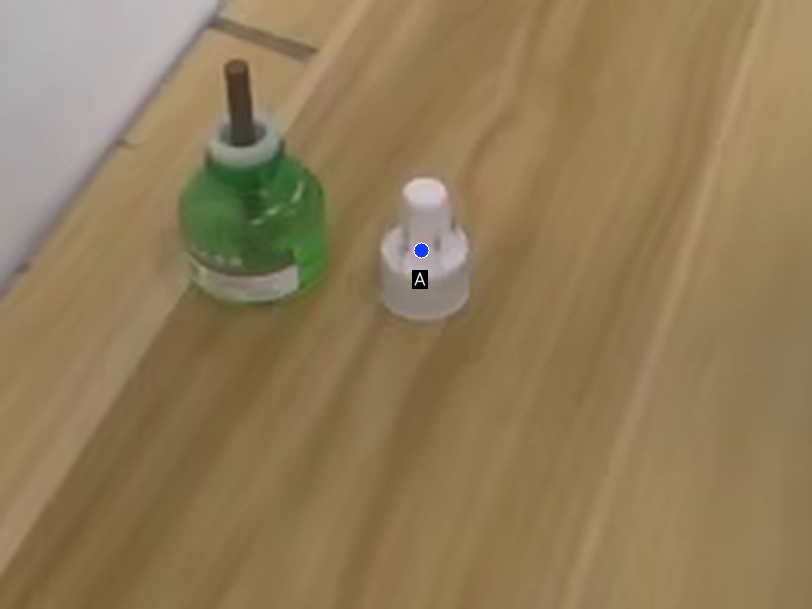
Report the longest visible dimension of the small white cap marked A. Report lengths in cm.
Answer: 4.4 centimeters
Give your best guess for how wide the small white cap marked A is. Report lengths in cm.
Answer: 2.6 centimeters
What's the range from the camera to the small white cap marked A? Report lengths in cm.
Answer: 41.0 centimeters
